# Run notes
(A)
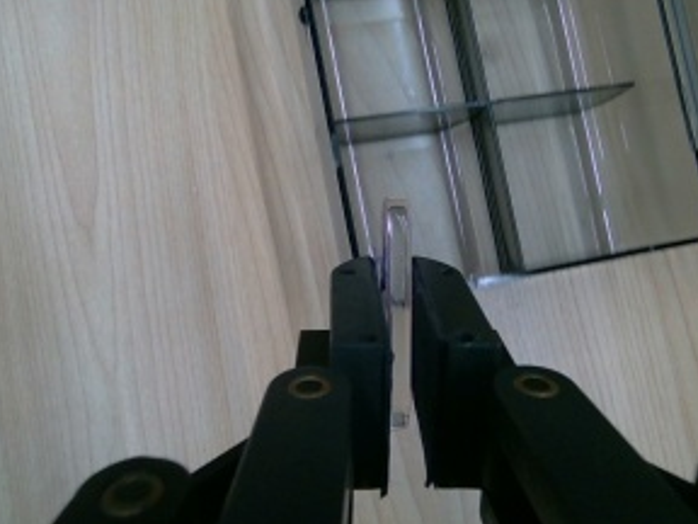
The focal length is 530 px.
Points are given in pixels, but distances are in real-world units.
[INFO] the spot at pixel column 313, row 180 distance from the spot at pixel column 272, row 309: 5 cm
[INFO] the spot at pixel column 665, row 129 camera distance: 23 cm
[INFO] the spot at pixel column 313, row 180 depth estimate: 20 cm
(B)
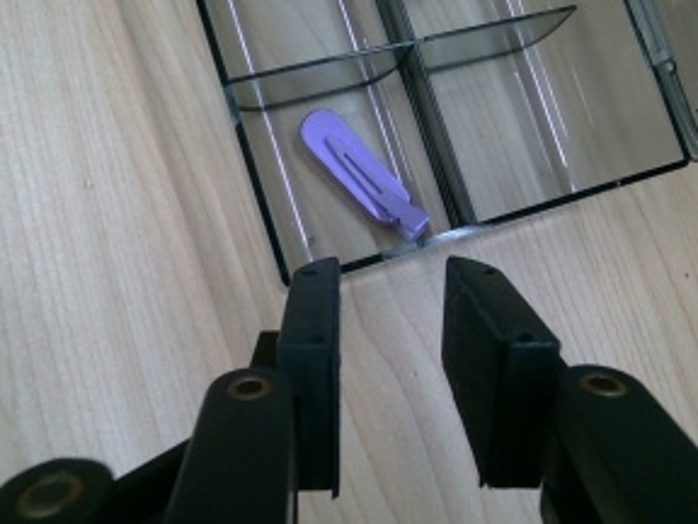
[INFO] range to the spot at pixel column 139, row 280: 16 cm
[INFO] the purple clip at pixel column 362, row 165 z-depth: 18 cm
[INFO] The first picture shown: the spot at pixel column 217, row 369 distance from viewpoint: 19 cm
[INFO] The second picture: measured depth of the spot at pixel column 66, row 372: 16 cm
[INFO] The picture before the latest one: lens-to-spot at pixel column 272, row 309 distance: 19 cm
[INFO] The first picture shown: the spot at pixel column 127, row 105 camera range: 19 cm
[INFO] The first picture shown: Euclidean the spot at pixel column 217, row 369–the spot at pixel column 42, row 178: 9 cm
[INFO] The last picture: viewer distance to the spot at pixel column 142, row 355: 16 cm
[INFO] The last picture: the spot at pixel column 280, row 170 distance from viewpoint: 17 cm
